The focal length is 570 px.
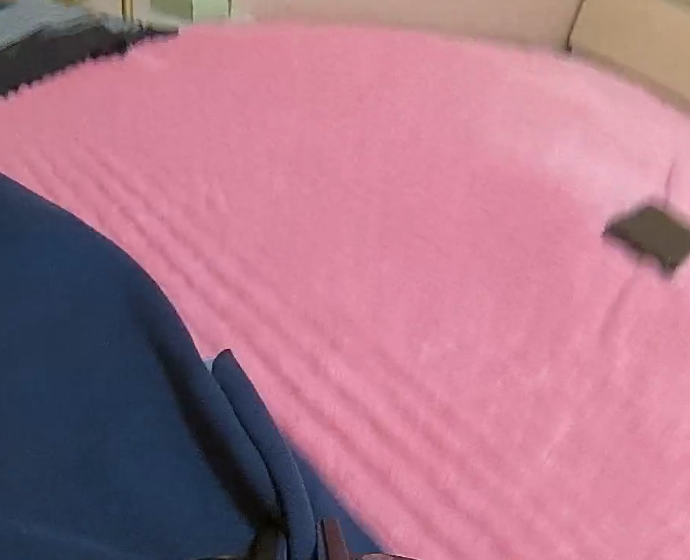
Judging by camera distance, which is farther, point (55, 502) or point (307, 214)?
point (307, 214)

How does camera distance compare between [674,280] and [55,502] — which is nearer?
[55,502]

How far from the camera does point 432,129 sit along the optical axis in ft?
1.966

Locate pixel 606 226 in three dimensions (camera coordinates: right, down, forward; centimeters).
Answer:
(24.3, -5.8, 50.1)

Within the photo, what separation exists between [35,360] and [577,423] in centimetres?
26.1

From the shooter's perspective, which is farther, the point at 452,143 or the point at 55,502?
the point at 452,143

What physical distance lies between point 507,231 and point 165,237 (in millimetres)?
255

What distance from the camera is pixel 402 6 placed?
3.900ft

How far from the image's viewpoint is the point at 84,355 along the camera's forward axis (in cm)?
21.0

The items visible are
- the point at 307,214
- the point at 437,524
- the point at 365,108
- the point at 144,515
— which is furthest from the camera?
the point at 365,108

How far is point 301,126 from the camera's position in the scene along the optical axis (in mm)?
532

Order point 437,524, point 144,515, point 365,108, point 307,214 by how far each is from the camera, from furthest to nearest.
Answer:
point 365,108 > point 307,214 > point 437,524 > point 144,515

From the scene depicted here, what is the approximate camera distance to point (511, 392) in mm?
288

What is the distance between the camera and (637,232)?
50.7 cm

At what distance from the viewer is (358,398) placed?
0.867 feet

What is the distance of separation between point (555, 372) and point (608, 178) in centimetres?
40.4

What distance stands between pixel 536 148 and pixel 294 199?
1.166ft

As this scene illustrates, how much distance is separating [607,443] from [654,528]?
2.13 inches

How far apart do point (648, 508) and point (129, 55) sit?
728mm

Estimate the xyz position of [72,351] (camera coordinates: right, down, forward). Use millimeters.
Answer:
(-109, 26, 211)

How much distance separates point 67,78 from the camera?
0.577 m

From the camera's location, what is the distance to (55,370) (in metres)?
0.204

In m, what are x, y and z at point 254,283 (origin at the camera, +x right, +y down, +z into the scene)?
(-0.050, 0.001, 0.320)
